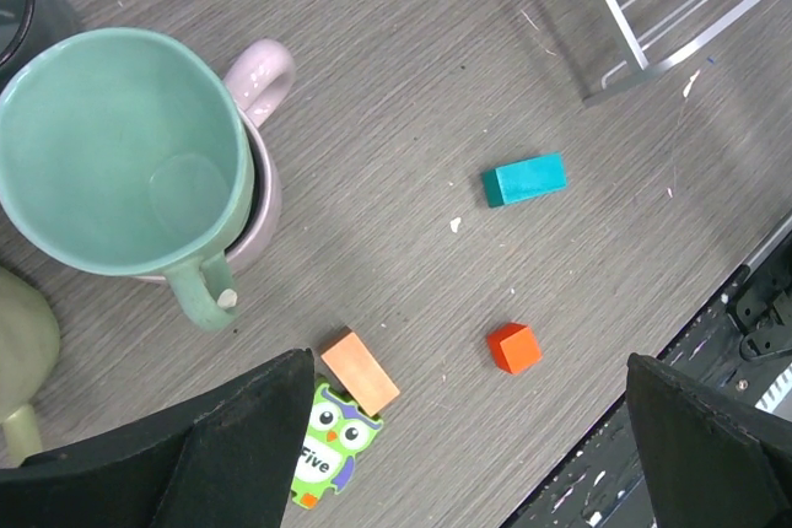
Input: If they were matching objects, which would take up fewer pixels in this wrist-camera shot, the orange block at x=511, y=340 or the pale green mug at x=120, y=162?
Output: the orange block
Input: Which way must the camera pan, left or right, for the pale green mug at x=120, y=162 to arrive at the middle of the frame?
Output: left
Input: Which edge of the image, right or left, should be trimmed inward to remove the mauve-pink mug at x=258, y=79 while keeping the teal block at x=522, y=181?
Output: left
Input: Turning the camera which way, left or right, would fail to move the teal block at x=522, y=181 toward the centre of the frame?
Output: left
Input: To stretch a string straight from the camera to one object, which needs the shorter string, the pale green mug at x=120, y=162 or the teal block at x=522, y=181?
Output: the pale green mug
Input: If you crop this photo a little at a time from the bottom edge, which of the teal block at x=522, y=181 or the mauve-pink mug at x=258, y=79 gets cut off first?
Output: the teal block
